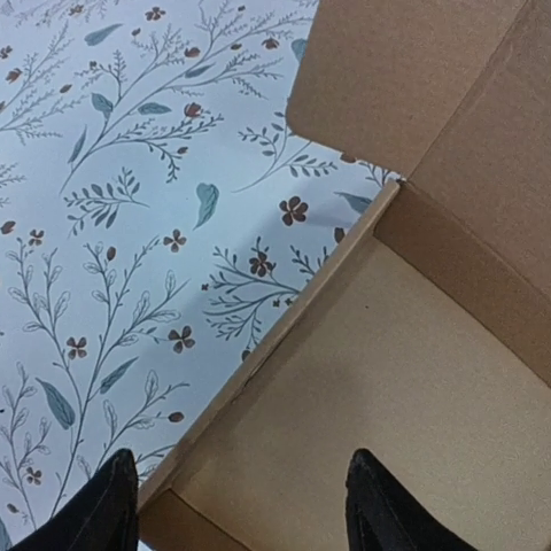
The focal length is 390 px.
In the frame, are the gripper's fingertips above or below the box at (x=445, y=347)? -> below
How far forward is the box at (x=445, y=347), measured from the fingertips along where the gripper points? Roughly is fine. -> 4 in
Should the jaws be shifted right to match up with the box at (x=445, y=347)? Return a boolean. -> true
